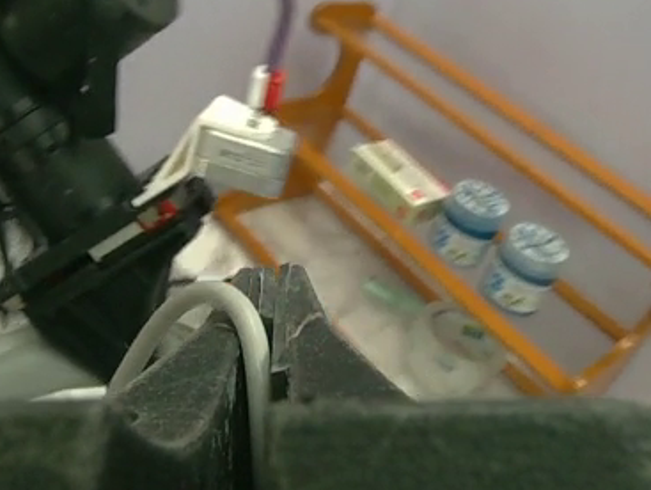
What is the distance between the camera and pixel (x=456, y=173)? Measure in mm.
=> Close to 904 mm.
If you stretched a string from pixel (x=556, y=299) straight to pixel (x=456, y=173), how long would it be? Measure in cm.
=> That's roughly 22.0 cm.
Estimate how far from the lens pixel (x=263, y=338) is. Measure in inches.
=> Roughly 3.9 in.
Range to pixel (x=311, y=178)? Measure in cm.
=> Estimated at 100.4 cm.
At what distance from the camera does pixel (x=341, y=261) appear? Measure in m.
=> It's roughly 0.915 m from the lens.
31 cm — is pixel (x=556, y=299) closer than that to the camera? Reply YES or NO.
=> NO
